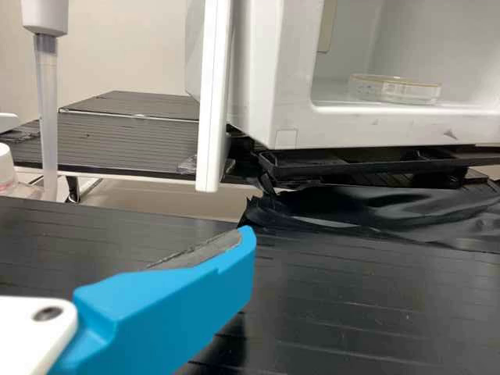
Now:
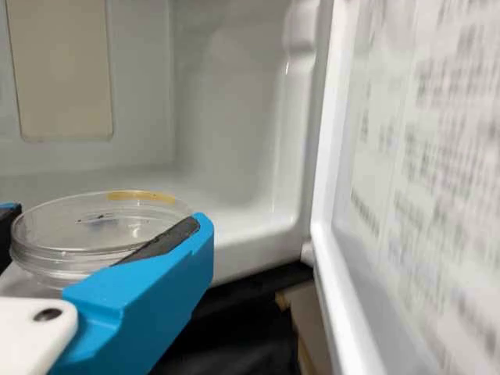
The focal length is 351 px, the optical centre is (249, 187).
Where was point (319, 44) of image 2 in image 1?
out of view
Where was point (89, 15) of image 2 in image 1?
out of view
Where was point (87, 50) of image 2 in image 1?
out of view
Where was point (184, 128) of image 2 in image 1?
[388, 46]
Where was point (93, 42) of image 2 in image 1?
out of view
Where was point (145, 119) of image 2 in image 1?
[355, 38]
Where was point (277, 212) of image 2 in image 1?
[489, 102]
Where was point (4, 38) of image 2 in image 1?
out of view
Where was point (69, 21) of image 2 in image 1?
out of view
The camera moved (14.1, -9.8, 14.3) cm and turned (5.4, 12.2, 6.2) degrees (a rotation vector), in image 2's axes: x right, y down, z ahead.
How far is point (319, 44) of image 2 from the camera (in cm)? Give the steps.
Match in image 1: out of view, so can't triangulate
Depth by eye ≈ 25.6 cm
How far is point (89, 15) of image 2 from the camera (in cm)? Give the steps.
Match in image 1: out of view, so can't triangulate
Depth by eye ≈ 35.5 cm
